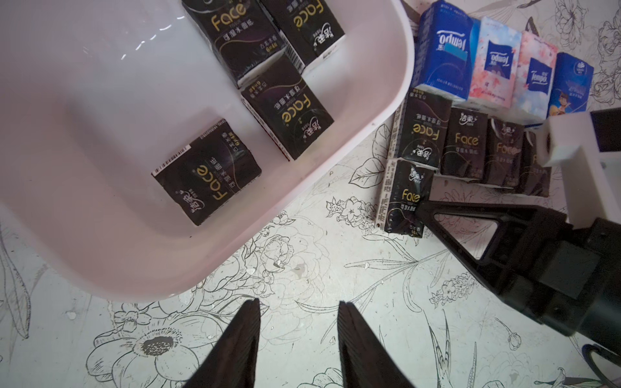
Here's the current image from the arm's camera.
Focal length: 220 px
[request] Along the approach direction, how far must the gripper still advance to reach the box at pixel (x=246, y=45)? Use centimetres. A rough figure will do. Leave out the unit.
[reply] 13
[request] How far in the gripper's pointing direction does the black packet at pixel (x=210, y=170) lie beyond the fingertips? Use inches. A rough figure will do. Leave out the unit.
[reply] 3
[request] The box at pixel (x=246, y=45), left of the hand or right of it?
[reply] left
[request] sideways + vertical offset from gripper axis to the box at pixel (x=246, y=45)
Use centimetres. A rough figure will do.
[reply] left 4, then up 10
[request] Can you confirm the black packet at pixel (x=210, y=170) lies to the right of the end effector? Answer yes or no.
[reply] No.
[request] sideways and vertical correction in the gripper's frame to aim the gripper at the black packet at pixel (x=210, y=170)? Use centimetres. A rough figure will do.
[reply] left 6, then up 3
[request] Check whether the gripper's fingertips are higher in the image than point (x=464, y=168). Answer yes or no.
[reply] No.
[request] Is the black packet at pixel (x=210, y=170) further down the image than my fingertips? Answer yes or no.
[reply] No.
